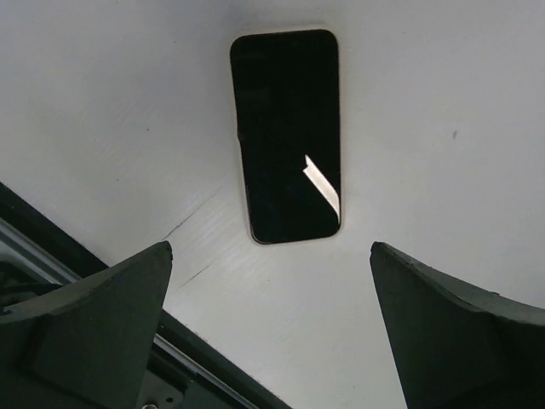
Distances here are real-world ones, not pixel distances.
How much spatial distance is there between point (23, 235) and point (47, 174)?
5.1cm

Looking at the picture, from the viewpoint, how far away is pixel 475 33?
220mm

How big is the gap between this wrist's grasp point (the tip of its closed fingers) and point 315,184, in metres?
0.11

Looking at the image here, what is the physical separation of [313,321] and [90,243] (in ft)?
0.65

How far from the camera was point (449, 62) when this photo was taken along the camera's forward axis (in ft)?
0.74

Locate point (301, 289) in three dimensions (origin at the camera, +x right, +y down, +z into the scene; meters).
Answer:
(0.023, 0.068, 0.289)

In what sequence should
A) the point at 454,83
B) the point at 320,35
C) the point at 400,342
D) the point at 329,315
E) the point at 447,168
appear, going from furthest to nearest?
1. the point at 329,315
2. the point at 447,168
3. the point at 454,83
4. the point at 320,35
5. the point at 400,342

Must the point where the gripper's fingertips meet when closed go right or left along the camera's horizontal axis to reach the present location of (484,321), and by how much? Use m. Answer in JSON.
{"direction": "right", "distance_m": 0.045}

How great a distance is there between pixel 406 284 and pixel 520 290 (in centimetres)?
28.4

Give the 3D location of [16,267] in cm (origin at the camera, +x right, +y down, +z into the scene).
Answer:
(-19.3, 4.3, 24.7)

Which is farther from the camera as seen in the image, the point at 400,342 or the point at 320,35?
the point at 320,35

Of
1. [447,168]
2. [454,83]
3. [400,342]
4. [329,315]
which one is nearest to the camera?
[400,342]

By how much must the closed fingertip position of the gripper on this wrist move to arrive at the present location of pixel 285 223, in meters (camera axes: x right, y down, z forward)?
(0.010, -0.007, 0.108)

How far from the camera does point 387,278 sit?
0.418ft

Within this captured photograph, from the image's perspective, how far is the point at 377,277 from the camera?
14.0cm

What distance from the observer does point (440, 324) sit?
87 millimetres

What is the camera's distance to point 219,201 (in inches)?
9.87

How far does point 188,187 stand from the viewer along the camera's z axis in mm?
244

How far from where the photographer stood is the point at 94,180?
0.24 meters

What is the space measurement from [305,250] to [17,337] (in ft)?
0.74

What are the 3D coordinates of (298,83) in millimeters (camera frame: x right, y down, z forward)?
(16, -83, 221)

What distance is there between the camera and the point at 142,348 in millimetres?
117

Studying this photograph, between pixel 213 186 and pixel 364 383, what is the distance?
26.0 cm

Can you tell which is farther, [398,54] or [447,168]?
[447,168]

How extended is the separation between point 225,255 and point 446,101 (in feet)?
0.66

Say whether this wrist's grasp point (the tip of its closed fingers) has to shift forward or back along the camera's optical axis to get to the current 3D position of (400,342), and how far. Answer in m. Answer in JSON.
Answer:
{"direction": "back", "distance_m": 0.035}
